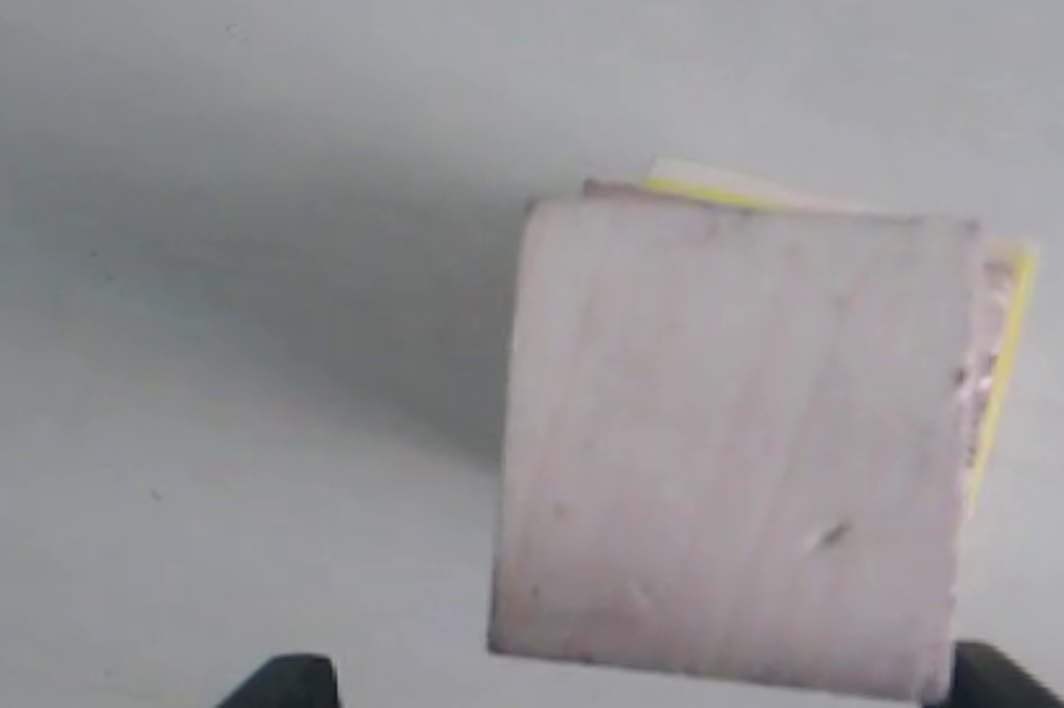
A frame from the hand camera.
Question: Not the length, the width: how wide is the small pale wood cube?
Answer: About 3.7 cm.

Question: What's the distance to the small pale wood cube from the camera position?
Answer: About 10.3 cm.

